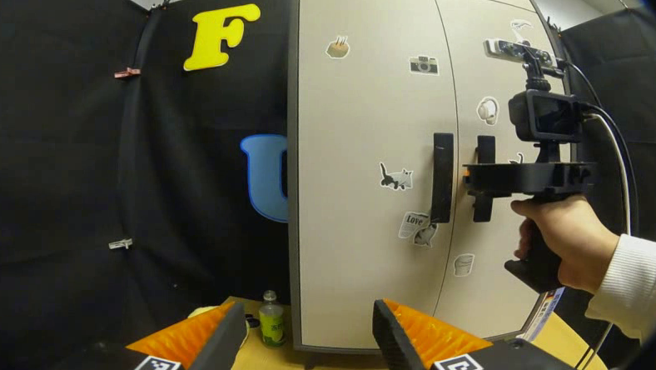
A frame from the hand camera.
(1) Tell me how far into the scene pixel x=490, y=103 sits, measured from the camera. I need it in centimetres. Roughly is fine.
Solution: Depth: 37 cm.
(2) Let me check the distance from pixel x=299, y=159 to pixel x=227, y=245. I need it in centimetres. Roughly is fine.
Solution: It's about 62 cm.
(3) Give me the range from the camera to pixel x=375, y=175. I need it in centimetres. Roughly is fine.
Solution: About 41 cm.
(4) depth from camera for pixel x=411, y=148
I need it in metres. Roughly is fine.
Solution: Pixel x=411, y=148 sits about 0.40 m away.
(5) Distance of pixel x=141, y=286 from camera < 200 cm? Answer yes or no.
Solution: yes
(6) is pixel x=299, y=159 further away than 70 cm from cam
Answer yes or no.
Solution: no
